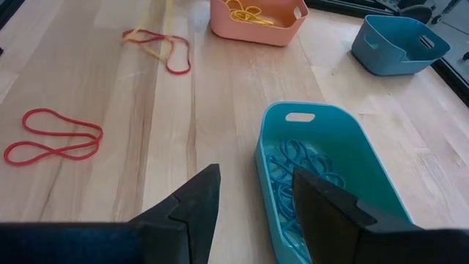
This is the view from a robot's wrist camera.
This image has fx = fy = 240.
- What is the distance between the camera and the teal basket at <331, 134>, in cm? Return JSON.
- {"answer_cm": 26.0}
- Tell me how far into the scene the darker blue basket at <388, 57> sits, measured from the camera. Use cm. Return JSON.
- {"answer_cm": 38.3}
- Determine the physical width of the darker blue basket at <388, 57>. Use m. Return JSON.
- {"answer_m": 0.165}
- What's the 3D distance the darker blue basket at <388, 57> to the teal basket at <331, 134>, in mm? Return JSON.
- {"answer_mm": 228}
